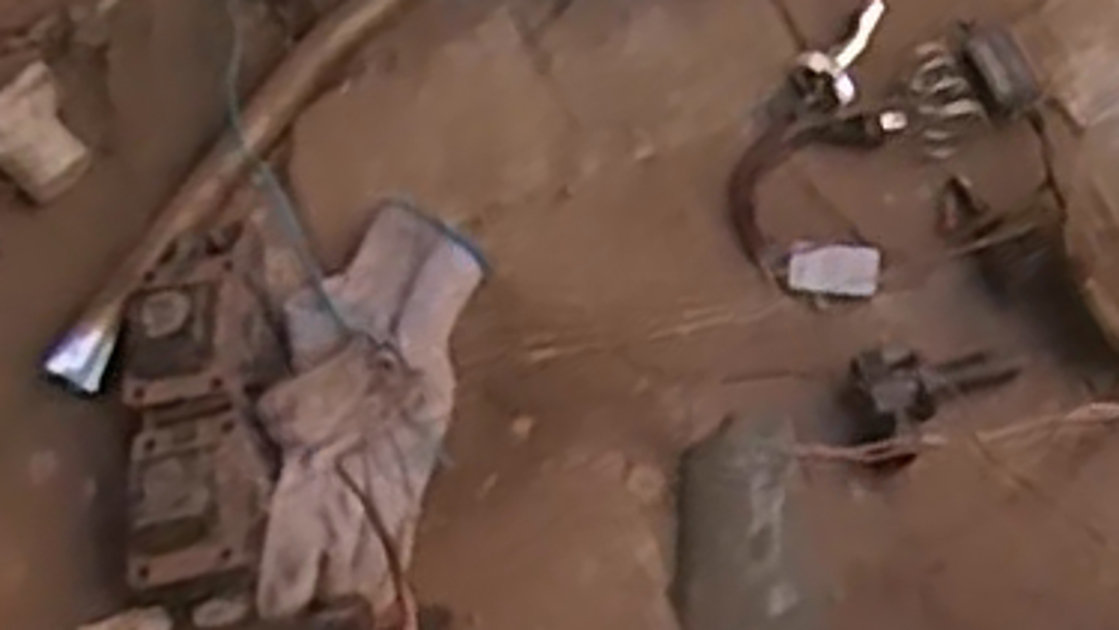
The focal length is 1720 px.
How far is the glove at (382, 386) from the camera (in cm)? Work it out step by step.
Edge pixels: (409, 206), (288, 619)
Real span ≈ 21.4 cm
Apparent span = √((409 - 288)² + (619 - 206)²) = 430 px
Distance from the camera = focal length × real span / apparent span = 1720 × 21.4 / 430 = 85.6 cm
